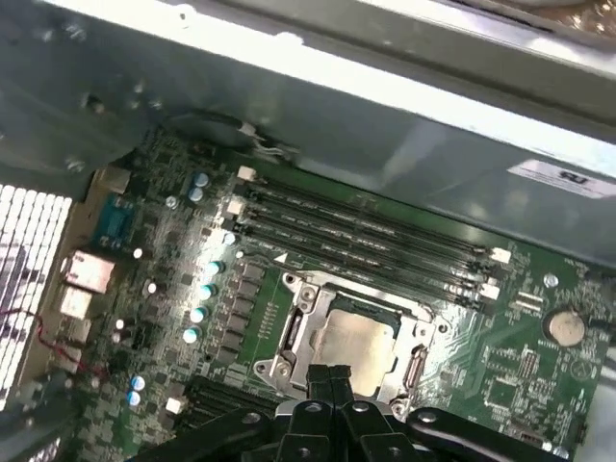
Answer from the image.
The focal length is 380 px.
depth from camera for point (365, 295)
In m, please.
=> 0.223 meters
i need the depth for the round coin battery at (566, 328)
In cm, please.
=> 21.6 centimeters
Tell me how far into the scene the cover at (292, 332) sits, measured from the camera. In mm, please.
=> 221 millimeters
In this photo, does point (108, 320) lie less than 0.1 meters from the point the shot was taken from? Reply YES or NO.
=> NO
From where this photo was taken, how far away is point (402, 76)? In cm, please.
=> 7.8 centimeters
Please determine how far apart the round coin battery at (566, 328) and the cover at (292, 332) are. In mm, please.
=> 157 millimeters
